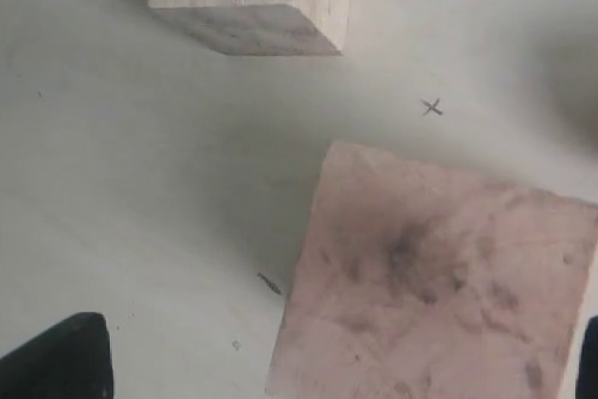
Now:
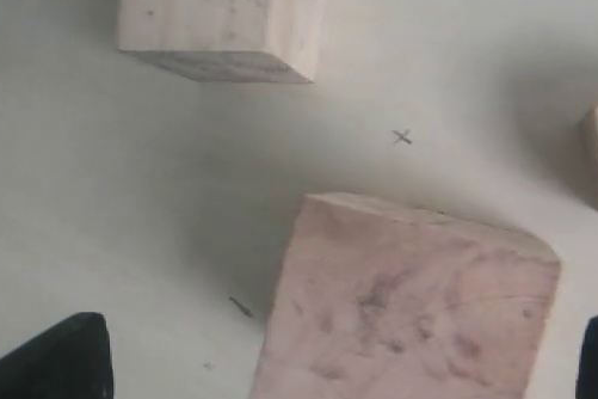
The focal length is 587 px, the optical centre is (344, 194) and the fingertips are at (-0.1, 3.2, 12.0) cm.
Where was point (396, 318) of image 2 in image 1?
[427, 266]
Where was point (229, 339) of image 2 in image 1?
[256, 316]
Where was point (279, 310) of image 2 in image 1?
[306, 258]
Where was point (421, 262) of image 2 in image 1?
[453, 206]
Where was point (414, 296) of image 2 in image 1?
[446, 243]
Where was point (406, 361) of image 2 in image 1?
[438, 312]
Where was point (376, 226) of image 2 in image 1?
[405, 169]
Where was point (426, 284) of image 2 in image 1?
[458, 230]
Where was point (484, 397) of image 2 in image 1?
[523, 353]
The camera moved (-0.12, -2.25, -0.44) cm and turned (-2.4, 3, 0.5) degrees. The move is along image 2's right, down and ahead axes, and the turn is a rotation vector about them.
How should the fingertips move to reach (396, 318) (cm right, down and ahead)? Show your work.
In image 1: (427, 266)
Lens distortion: small
With the camera's turn undone = (427, 266) rotated by (2.4, -3, -0.5) degrees = (396, 240)
Disparity in y = 240 - 318 = -78 px
Pixels from centre = 240 - 194 = 46 px
Depth = (focal length * move down - pixels from centre * move ahead) / disparity = (587 * (-2.25) - 46 * (-0.44)) / (-78) = (-1320.75 - (-20.24)) / (-78) = -1300.51 / (-78) = 16.7 cm
Right of the camera = (x - centre x) * depth / focal length = (396 - 344) * 16.7 / 587 = 1.5 cm
Down from the camera = (y - centre y) * depth / focal length = (318 - 194) * 16.7 / 587 = 3.5 cm
From the fingertips = (right, down, depth) - fingertips = (1.5, 3.5, 16.7) - (-0.1, 3.2, 12.0) = (1.6, 0.3, 4.7) cm
Is that point where the fingertips would close? no
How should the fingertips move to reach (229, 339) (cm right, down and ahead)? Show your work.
In image 1: (256, 316)
Lens distortion: small
With the camera's turn undone = (256, 316) rotated by (2.4, -3, -0.5) degrees = (226, 292)
Disparity in y = 292 - 339 = -47 px
Pixels from centre = 292 - 194 = 98 px
Depth = (focal length * move down - pixels from centre * move ahead) / disparity = (587 * (-2.25) - 98 * (-0.44)) / (-47) = (-1320.75 - (-43.12)) / (-47) = -1277.63 / (-47) = 27.2 cm
Right of the camera = (x - centre x) * depth / focal length = (229 - 344) * 27.2 / 587 = -5.3 cm
Down from the camera = (y - centre y) * depth / focal length = (339 - 194) * 27.2 / 587 = 6.7 cm
From the fingertips = (right, down, depth) - fingertips = (-5.3, 6.7, 27.2) - (-0.1, 3.2, 12.0) = (-5.2, 3.5, 15.2) cm
Is that point where the fingertips would close? no
